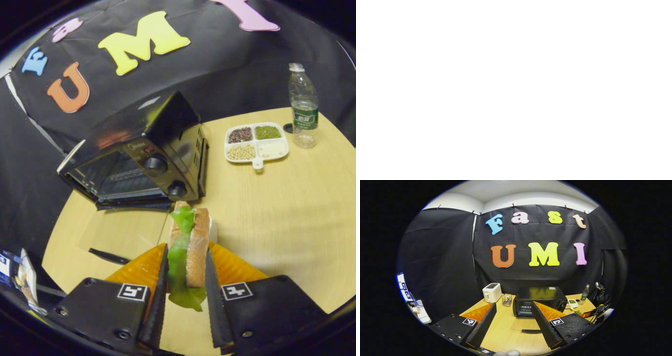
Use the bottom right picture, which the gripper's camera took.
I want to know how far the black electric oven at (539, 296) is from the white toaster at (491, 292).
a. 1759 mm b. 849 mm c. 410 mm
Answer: c.
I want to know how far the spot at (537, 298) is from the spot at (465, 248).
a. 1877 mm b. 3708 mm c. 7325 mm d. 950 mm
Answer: d.
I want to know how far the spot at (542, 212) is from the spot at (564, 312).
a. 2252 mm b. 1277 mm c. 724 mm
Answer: b.
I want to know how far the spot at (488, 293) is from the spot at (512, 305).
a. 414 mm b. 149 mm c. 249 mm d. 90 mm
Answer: c.
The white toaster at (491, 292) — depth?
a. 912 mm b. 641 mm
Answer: b.
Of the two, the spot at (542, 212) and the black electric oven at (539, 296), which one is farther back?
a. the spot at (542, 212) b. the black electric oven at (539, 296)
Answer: a.
